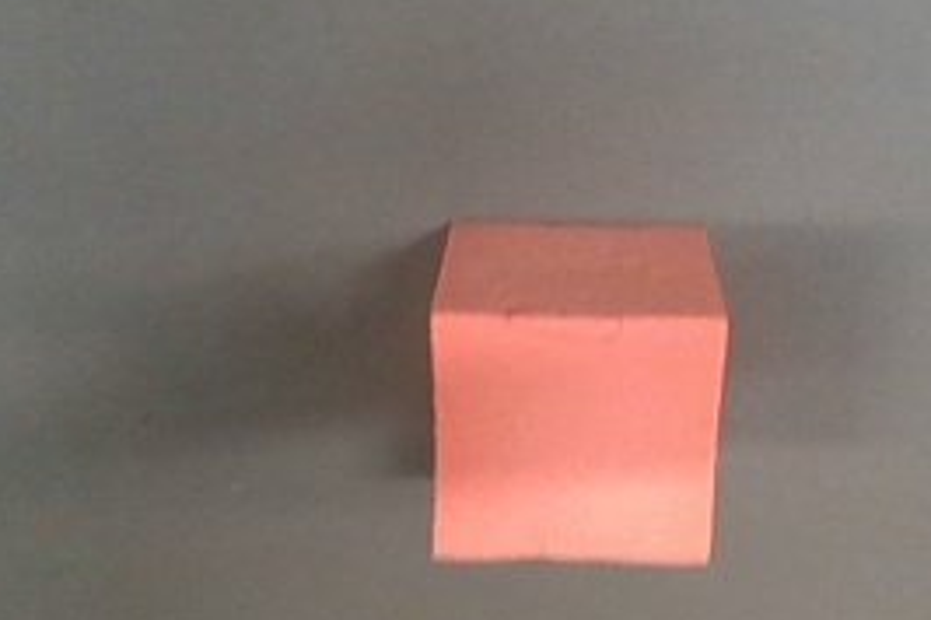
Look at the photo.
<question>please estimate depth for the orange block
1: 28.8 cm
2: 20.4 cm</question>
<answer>1</answer>
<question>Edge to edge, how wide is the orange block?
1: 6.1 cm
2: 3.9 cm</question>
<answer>1</answer>
